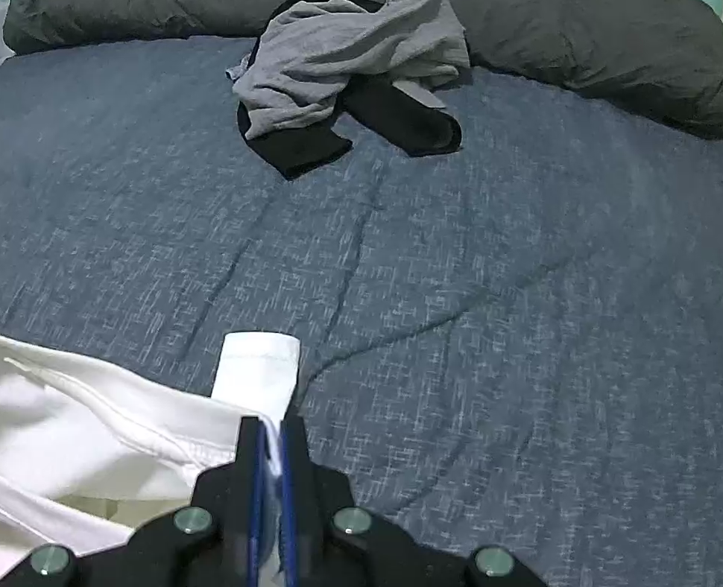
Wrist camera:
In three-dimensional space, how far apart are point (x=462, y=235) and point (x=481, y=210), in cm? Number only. 6.1
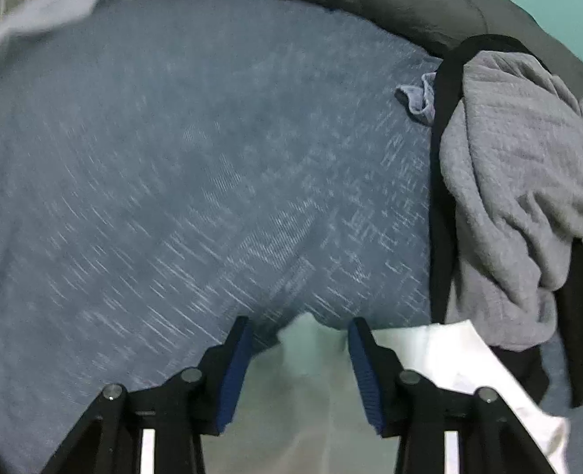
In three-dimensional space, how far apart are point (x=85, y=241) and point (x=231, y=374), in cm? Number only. 13.6
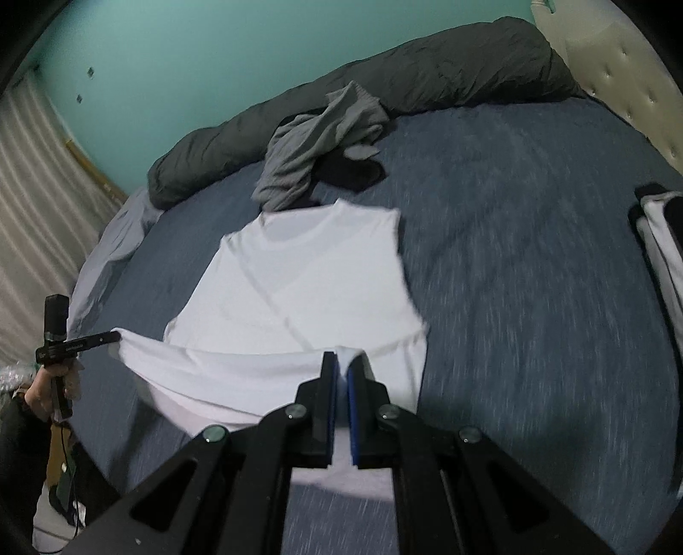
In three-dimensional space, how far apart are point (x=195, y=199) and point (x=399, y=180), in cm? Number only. 89.7
